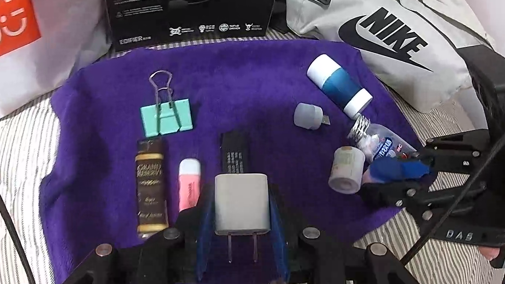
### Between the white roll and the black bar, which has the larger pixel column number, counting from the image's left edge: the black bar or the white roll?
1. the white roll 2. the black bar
1

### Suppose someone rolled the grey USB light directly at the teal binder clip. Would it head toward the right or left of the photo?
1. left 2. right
1

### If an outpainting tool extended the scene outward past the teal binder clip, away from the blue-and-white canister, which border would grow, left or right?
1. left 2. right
1

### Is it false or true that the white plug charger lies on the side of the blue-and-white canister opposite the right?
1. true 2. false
1

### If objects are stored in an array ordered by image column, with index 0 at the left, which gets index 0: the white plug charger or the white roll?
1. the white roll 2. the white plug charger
2

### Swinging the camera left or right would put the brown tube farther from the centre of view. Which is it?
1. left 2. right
2

